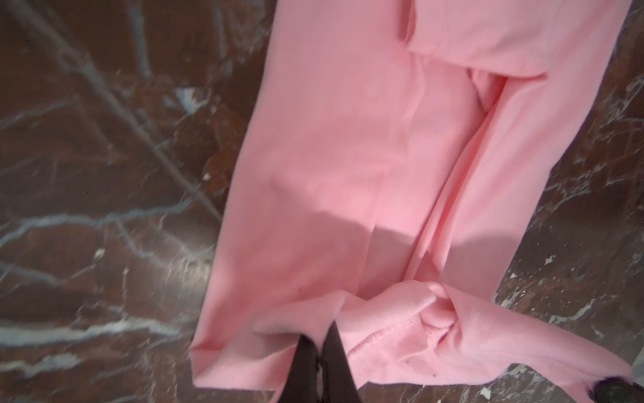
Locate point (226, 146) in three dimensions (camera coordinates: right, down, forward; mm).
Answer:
(-46, -25, 110)

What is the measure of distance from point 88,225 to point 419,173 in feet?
0.561

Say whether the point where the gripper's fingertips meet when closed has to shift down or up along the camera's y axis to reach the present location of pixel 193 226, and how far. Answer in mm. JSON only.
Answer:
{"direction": "up", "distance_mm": 38}

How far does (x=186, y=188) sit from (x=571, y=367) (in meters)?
0.230

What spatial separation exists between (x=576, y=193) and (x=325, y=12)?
27.3 centimetres

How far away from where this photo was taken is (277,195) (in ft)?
0.397

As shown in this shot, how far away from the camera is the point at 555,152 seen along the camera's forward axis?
161 millimetres

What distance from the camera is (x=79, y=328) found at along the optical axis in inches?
4.36

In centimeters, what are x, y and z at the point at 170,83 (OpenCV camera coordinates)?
(-6.5, -4.7, 9.7)

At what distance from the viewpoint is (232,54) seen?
0.102 metres

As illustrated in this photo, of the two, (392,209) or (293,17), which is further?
(392,209)

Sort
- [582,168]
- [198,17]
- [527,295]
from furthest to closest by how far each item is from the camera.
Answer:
[527,295], [582,168], [198,17]

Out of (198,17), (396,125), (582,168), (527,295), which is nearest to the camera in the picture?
(198,17)

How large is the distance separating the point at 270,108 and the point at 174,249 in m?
0.082

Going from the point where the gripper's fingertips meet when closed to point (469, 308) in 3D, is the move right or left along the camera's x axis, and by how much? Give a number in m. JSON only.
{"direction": "right", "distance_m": 0.086}

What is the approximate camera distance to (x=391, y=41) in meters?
0.113

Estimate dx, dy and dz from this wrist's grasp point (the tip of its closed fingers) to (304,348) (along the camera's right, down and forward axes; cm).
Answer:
(-0.5, -0.5, -2.0)

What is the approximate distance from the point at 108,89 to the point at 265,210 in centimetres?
8.0

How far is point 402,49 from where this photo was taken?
0.377 feet

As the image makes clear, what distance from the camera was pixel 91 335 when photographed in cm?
11.3

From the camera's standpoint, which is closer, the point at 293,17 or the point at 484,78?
the point at 293,17

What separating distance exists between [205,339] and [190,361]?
0.062 feet

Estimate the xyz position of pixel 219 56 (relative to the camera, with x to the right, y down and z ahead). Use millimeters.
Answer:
(-45, -60, 100)

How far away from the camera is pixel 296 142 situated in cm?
11.6

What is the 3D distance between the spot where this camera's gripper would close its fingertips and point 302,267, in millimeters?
43

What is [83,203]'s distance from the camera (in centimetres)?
9.9

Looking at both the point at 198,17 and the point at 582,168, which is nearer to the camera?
the point at 198,17
